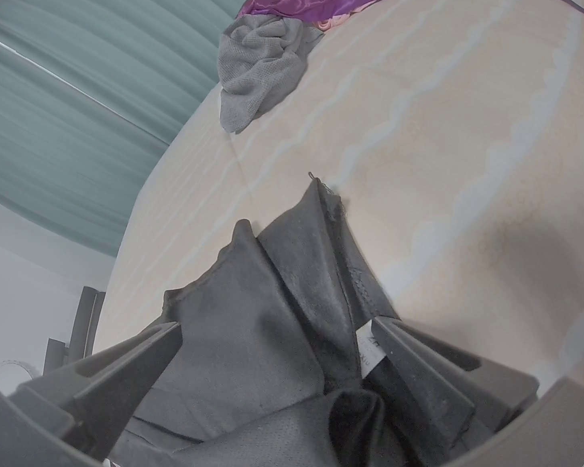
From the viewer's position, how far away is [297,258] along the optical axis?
114mm

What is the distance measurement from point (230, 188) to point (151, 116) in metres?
1.510

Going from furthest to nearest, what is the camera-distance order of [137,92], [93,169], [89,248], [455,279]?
[89,248], [93,169], [137,92], [455,279]

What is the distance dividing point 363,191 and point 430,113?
6.8 centimetres

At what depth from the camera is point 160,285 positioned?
0.885 ft

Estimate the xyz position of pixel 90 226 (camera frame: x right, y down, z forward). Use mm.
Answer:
(-2087, -49, 1576)

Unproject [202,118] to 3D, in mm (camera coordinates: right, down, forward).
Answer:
(-319, -414, 646)

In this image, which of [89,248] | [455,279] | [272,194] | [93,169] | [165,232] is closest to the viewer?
[455,279]

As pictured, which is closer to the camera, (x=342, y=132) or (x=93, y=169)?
(x=342, y=132)

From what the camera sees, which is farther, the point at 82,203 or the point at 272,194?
the point at 82,203

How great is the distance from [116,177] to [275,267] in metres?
1.987

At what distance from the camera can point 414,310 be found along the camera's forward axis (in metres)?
0.082

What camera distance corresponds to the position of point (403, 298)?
87 mm

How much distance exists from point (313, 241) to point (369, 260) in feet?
0.101

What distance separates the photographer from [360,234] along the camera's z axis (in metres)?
0.114

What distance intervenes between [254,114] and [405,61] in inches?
7.80

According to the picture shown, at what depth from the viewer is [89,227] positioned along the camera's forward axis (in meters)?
1.576

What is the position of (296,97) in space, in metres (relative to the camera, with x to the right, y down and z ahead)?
(0.009, -0.163, 0.223)

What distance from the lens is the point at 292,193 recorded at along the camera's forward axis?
0.526ft

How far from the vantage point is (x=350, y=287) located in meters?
0.099

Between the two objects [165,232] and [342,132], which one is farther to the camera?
[165,232]

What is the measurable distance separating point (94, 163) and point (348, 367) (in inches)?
81.27

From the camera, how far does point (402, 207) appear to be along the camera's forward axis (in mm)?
103
